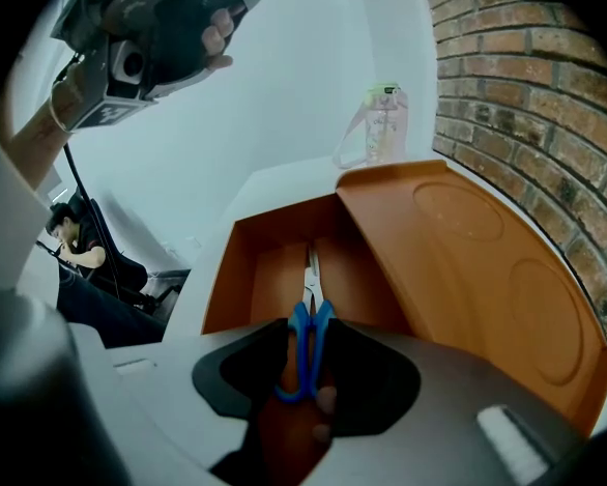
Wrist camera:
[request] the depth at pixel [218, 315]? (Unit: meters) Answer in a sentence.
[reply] Pixel [218, 315] appears at a camera distance of 0.103 m.
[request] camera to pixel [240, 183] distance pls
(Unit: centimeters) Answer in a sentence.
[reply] The estimated depth of pixel [240, 183] from the camera is 57.7 cm.
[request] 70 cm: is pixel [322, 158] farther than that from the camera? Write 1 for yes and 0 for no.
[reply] 0
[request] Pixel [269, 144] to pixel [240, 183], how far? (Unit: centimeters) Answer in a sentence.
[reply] As the crow flies, pixel [269, 144] to pixel [240, 183] is 20.1 cm.
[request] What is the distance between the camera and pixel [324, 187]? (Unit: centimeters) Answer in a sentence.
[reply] Pixel [324, 187] sits 30.2 cm from the camera.
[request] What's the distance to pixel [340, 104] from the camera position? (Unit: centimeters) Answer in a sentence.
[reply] Along the camera's viewing axis, pixel [340, 104] is 36.1 cm out.
